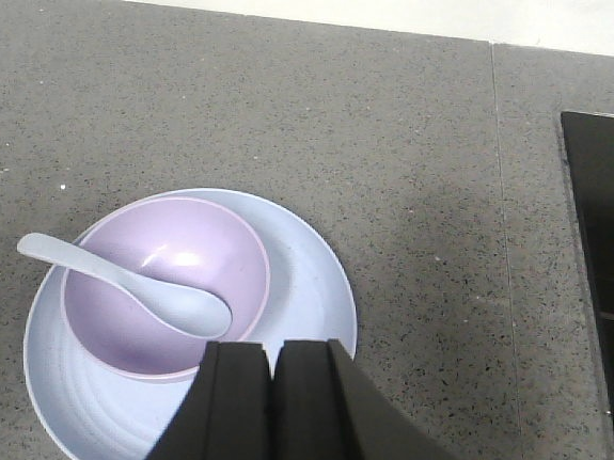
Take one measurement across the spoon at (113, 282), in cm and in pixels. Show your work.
True size ~ 14.7 cm
Endpoints: (17, 249), (230, 324)
Size in pixels = sqrt((230 - 17)**2 + (324 - 249)**2) = 226 px
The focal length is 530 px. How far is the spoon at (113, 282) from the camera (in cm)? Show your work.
Distance = focal length * true size / size in pixels = 530 * 14.7 / 226 = 34.5 cm
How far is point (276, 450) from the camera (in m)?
0.080
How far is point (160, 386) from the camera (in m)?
0.348
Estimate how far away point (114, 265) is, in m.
0.355
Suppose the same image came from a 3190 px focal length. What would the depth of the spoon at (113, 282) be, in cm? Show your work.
Distance = focal length * true size / size in pixels = 3190 * 14.7 / 226 = 207.5 cm
